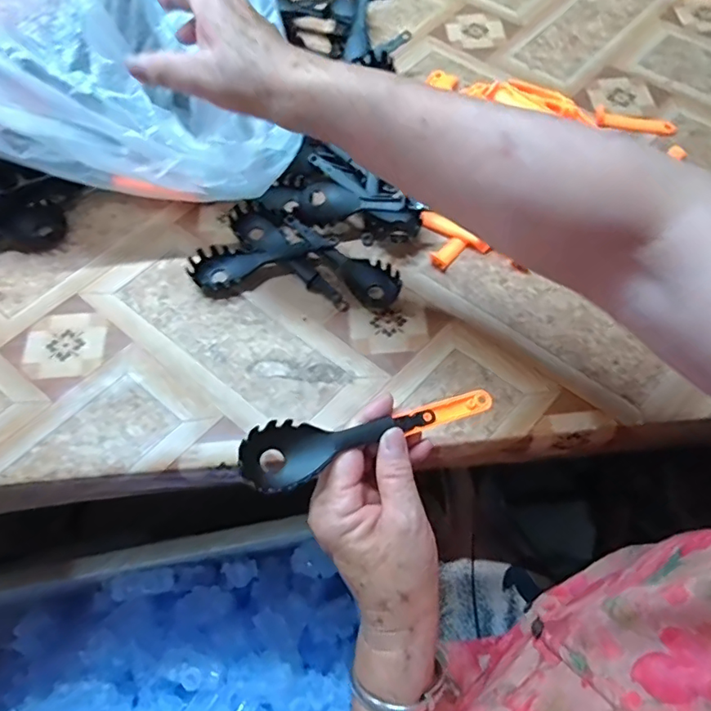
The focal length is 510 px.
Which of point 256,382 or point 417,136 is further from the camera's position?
point 256,382

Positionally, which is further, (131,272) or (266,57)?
(131,272)

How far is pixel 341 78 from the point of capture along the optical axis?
0.297 meters

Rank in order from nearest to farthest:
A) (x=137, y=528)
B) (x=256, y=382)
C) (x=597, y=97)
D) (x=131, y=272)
1. (x=256, y=382)
2. (x=131, y=272)
3. (x=597, y=97)
4. (x=137, y=528)

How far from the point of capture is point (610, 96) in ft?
1.777

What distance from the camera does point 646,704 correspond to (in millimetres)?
249

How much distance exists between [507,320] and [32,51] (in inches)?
16.19

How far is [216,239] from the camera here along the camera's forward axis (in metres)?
0.451

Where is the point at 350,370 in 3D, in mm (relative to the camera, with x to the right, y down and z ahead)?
(-4, 12, 405)

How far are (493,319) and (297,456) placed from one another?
8.60 inches

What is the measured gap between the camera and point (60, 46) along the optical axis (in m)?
0.379

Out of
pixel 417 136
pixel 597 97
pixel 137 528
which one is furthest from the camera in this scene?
pixel 137 528

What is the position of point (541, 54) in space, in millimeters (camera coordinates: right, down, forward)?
(209, -338, 573)

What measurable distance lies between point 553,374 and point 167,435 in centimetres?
30.2

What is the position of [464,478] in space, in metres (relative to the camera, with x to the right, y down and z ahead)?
(0.110, 0.124, 0.512)

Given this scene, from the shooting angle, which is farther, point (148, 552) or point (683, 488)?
point (148, 552)

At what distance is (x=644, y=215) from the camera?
246 millimetres

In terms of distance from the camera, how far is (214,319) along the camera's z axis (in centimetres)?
42.7

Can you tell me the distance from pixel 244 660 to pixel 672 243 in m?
0.614

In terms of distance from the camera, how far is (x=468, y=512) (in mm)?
499

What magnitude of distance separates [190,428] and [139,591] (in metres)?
0.363

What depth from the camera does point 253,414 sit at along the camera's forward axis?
392 millimetres

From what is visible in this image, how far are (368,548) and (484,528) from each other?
0.253 meters
